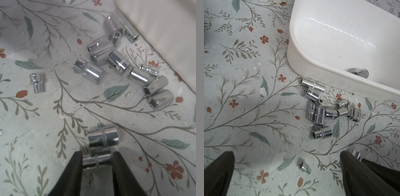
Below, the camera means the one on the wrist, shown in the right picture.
Relative to my fingers, the stray screw @ <304, 167> is on my right.
The distance from the camera to the stray screw @ <304, 167> is 16.3 centimeters.
In the camera picture, the vertical way to aim at the stray screw @ <304, 167> is down.
